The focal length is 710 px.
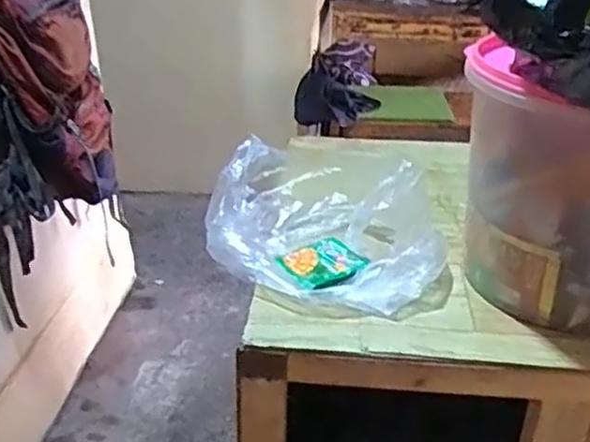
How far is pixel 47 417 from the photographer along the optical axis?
6.669 feet

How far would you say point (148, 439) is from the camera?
204.5cm

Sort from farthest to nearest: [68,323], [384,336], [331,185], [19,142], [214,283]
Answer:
[214,283] → [68,323] → [19,142] → [331,185] → [384,336]

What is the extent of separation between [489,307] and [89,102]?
1397 mm

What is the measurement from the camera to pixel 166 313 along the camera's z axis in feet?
8.401

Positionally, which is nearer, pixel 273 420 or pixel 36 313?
pixel 273 420

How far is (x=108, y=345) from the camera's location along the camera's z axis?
2563 mm

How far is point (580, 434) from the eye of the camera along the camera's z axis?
2.228 ft

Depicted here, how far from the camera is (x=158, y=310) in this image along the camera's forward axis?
2584 millimetres

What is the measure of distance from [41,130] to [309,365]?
1245 mm

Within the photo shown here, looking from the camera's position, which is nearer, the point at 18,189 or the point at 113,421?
the point at 18,189

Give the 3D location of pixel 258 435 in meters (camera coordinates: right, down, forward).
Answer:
(-0.036, 0.213, 0.703)

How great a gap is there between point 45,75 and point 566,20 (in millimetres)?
1449

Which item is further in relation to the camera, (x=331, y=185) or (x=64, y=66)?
(x=64, y=66)

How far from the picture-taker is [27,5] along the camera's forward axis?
1620 mm

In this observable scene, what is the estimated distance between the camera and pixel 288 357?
0.671 metres

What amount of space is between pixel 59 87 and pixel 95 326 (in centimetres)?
95.0

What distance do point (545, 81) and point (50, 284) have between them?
5.790 ft

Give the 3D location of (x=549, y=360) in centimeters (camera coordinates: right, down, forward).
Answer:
(23.6, 12.9, 65.8)

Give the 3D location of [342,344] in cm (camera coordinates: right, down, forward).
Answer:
(4.5, 11.6, 66.8)

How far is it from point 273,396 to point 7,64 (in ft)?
4.314

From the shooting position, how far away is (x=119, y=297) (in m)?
2.542

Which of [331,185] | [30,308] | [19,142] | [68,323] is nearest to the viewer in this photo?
[331,185]
